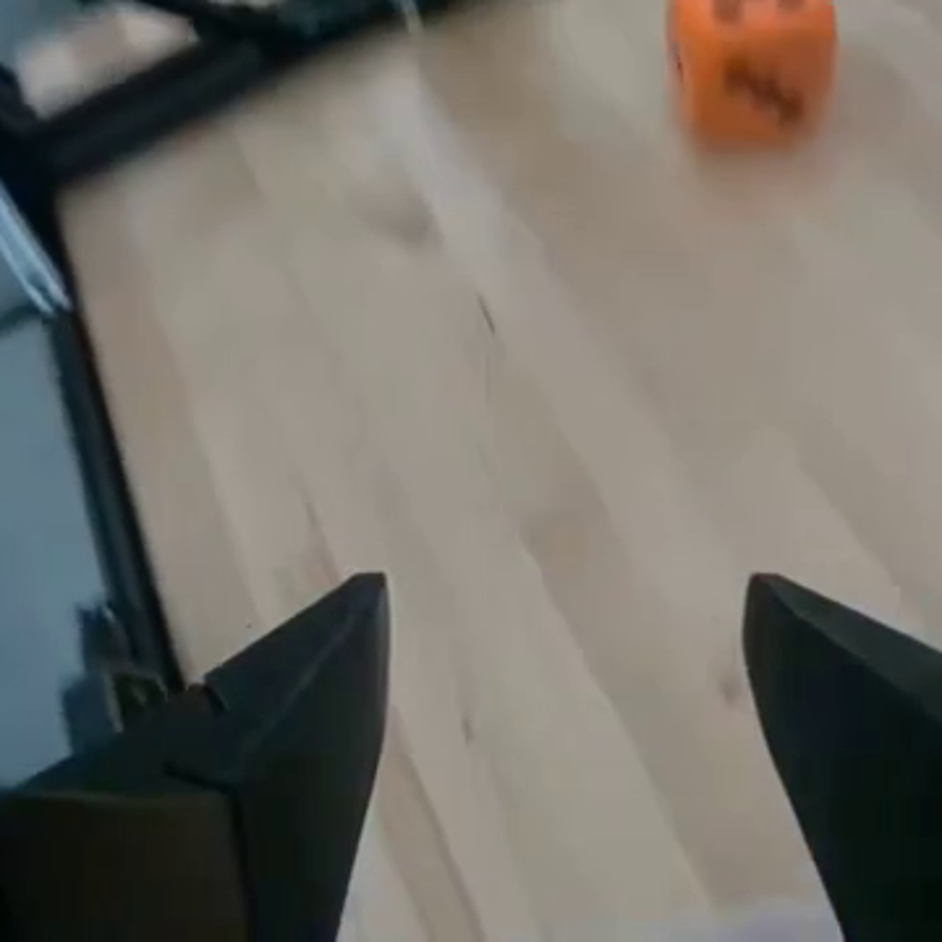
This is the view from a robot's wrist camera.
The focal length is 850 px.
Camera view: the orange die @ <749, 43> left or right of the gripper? right
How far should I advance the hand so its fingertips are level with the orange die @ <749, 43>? approximately 40.9 centimeters
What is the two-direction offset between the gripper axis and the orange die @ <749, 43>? right by 12.2 centimeters; up by 10.9 centimeters
